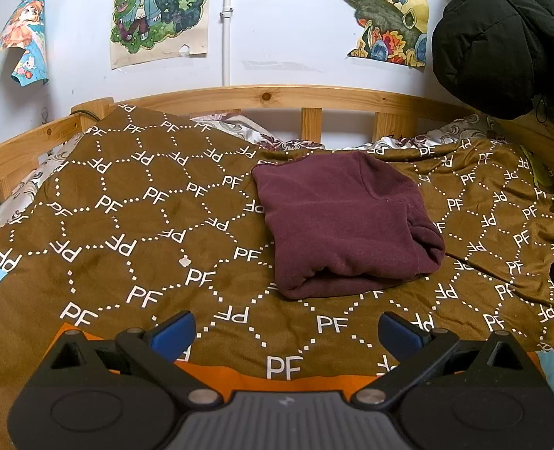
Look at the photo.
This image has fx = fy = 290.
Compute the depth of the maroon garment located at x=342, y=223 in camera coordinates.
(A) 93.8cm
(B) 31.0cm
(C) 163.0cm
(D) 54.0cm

B

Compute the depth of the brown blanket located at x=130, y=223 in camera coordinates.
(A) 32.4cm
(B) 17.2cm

A

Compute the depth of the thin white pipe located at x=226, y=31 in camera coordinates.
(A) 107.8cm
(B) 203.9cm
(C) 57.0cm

C

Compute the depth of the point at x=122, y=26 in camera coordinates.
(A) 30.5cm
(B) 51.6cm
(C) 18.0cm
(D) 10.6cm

B

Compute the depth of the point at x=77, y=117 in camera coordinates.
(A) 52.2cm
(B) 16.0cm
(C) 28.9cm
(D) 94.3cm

A

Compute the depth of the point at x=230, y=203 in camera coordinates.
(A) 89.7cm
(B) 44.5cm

B

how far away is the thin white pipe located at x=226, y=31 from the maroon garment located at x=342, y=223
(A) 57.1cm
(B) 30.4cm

A

